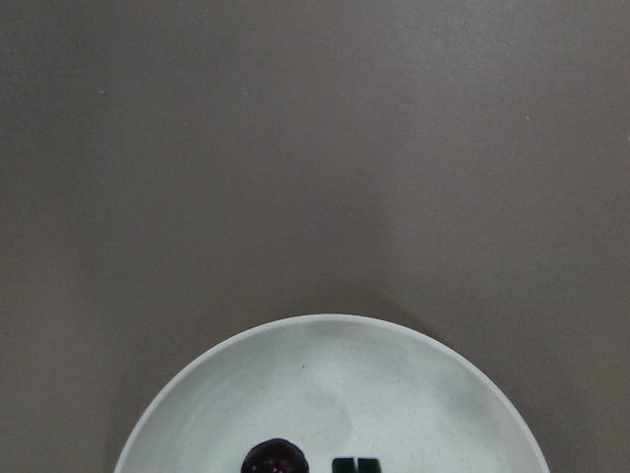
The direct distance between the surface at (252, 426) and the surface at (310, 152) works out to 0.14m.
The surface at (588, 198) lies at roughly 0.24m from the camera.
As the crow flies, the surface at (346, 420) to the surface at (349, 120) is 0.15m.
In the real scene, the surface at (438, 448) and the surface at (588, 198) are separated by 0.15m, point to point.
